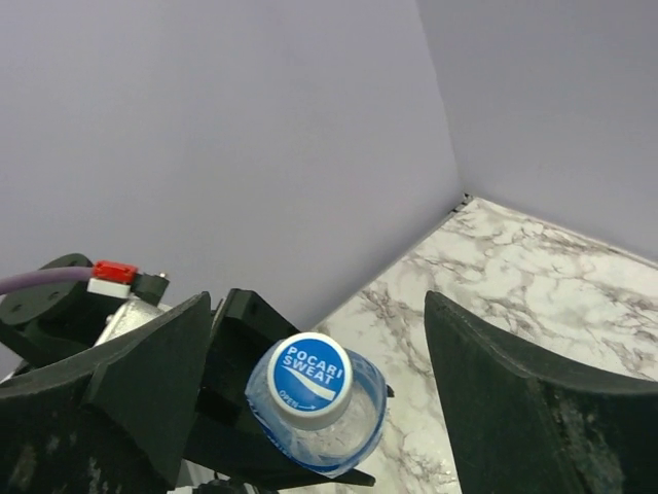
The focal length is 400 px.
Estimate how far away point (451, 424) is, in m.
0.12
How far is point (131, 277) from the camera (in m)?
0.20
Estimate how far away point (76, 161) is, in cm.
53.9
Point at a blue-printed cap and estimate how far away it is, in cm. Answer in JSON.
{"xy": [309, 369], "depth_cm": 14.0}
